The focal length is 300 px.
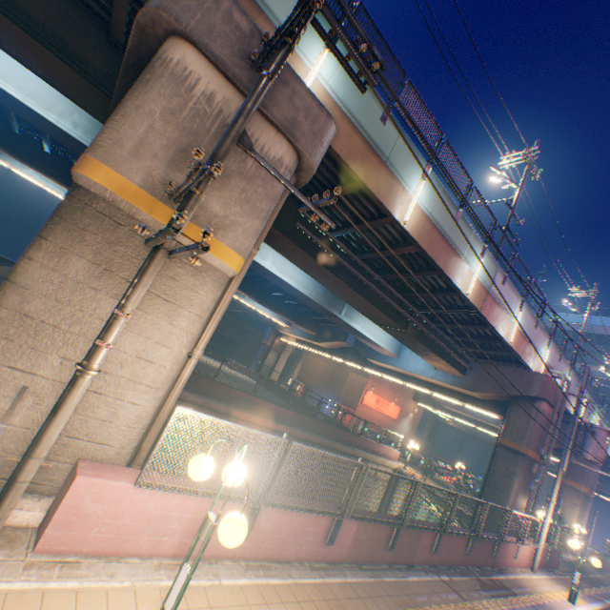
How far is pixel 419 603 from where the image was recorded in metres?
6.89

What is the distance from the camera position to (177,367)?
241 inches

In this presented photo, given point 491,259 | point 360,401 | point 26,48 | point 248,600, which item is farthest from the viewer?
point 360,401

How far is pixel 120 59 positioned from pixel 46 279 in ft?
24.4

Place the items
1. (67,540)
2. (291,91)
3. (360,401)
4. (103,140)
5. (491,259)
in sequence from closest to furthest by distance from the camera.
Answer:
(67,540), (103,140), (291,91), (491,259), (360,401)

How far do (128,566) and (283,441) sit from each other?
8.90ft

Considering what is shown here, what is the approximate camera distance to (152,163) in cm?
543

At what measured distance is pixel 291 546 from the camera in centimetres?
611

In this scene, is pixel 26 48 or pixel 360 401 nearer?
pixel 26 48

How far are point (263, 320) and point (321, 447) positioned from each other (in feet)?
115

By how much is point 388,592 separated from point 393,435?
110ft

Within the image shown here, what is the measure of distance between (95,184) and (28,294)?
6.63 ft

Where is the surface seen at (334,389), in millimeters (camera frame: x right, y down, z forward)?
(3535, 10259, 37094)

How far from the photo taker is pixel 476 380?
64.1ft

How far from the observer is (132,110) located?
5.24m

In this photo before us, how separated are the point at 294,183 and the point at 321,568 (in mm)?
8662

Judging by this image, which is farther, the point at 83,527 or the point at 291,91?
the point at 291,91

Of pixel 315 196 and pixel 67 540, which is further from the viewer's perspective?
pixel 315 196

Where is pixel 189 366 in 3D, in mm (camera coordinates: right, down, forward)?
(-2501, 1327, 6586)

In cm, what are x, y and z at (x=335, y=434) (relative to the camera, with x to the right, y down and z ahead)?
(208, 896, 2117)

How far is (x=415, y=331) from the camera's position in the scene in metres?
16.9

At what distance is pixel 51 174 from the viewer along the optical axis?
20.4m

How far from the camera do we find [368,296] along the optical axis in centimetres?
1463
